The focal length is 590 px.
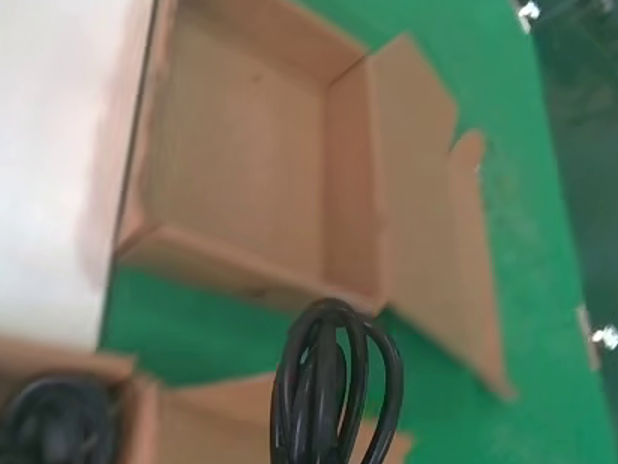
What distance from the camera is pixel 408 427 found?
44.2cm

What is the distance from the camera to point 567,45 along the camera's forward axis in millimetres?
3274

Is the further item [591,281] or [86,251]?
[591,281]

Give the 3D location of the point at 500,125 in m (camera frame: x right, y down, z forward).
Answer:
(0.231, -0.128, 0.733)

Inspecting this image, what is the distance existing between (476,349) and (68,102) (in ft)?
1.279

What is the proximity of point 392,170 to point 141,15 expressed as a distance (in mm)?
223

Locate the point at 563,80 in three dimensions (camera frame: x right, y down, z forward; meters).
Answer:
(1.281, -0.762, 3.068)

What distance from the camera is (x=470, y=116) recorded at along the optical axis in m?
0.694

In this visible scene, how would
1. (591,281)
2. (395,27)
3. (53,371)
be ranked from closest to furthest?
(53,371) → (395,27) → (591,281)

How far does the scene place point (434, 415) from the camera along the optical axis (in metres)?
0.465

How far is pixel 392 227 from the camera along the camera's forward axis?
44.5cm

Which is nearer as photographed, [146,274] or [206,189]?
[146,274]

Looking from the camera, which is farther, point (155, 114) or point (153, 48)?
point (153, 48)

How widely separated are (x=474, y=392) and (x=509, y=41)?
21.60 inches

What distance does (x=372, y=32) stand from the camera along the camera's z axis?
0.628 meters

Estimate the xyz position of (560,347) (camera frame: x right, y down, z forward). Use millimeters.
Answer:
(264, 122, 623)

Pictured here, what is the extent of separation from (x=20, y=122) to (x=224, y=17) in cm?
20.5

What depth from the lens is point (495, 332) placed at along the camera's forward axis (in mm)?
558

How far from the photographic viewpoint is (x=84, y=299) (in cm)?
31.9

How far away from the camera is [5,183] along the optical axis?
31.7 centimetres

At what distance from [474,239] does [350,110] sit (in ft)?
0.635

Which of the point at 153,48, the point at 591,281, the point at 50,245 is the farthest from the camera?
the point at 591,281

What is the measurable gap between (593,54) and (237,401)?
3.691m
